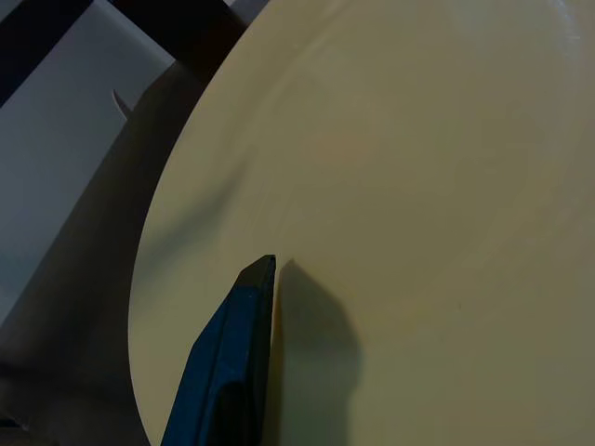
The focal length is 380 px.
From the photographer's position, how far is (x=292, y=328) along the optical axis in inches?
4.16

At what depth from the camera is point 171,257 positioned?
0.530 feet

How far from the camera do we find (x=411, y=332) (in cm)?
8.7

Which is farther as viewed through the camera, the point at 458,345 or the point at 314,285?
the point at 314,285

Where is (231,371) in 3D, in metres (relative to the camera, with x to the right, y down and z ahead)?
(-0.013, 0.030, 0.073)

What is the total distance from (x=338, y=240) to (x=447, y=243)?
0.03 meters

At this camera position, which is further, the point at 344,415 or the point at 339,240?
the point at 339,240

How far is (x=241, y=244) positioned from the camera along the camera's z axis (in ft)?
0.49

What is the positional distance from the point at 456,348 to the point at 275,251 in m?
0.07

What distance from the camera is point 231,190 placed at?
168 millimetres

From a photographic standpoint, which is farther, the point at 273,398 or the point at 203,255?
the point at 203,255

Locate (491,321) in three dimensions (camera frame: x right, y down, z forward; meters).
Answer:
(0.040, 0.022, 0.078)

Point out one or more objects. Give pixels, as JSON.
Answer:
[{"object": "plate", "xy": [419, 187]}]

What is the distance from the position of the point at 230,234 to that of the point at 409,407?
0.323 feet

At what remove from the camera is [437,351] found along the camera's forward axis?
0.265ft

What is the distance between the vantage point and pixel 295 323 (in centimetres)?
10.6

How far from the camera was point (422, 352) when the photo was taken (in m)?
0.08

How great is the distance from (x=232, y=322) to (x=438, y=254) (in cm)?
5.2
